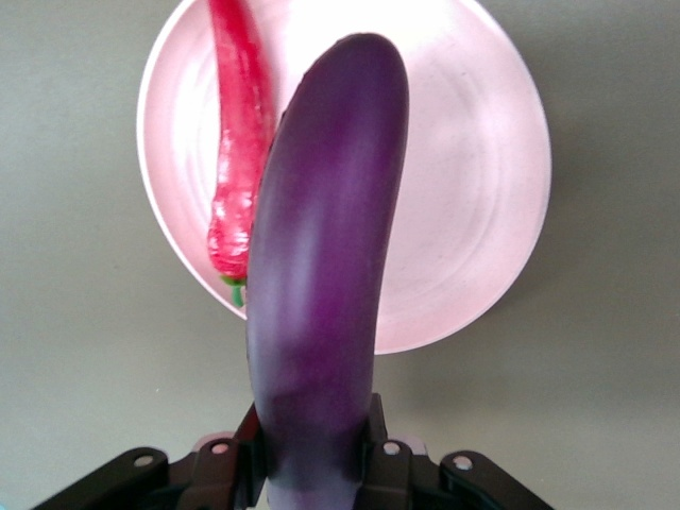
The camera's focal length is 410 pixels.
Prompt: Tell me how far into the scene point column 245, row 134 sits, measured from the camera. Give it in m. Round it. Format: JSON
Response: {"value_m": 0.19}

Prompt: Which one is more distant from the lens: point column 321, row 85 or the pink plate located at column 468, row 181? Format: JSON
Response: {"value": "pink plate located at column 468, row 181"}

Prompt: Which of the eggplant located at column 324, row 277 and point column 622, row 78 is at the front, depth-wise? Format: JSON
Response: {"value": "eggplant located at column 324, row 277"}

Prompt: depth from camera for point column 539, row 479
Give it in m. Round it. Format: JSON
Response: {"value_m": 0.29}

